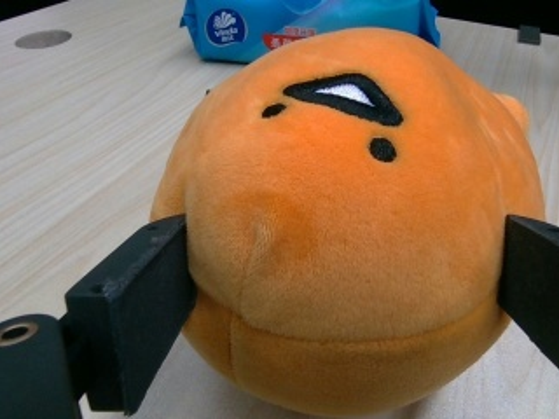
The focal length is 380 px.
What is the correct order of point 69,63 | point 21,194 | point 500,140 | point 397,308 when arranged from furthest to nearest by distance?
point 69,63, point 21,194, point 500,140, point 397,308

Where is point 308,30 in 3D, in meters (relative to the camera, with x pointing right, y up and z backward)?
(0.023, 0.140, -0.295)

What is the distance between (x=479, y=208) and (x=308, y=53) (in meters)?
0.052

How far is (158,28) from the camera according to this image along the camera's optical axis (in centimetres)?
40.7

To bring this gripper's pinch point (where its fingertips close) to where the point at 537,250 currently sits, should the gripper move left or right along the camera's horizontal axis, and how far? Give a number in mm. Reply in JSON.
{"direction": "right", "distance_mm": 34}

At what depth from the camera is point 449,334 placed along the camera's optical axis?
7.2 centimetres

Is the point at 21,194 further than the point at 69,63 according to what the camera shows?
No

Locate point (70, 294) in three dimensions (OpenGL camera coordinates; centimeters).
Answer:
(-3.3, -1.3, -6.2)

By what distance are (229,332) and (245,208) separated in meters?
0.027

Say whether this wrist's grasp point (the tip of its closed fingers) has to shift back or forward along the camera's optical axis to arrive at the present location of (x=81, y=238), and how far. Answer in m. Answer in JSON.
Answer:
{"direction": "forward", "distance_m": 0.087}

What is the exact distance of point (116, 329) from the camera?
63 mm

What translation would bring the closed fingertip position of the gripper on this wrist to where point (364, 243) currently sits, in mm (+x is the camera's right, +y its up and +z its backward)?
(-4, 1, 45)

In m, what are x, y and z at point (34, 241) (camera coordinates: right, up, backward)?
(-0.122, -0.016, -0.199)

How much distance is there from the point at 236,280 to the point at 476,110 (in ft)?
0.231

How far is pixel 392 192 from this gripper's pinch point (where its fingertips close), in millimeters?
45

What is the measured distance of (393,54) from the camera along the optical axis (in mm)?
83

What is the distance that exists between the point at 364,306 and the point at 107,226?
0.172m

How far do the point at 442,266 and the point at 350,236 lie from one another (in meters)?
0.019

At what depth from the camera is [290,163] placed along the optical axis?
7.1 cm

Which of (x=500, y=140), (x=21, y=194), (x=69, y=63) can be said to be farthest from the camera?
(x=69, y=63)

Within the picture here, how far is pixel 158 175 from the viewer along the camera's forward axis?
9.12 inches

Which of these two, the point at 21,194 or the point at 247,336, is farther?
the point at 21,194

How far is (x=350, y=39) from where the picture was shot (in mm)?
89

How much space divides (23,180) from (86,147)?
4.0 cm

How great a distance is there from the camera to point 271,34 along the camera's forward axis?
0.304 m

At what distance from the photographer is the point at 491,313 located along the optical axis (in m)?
0.083
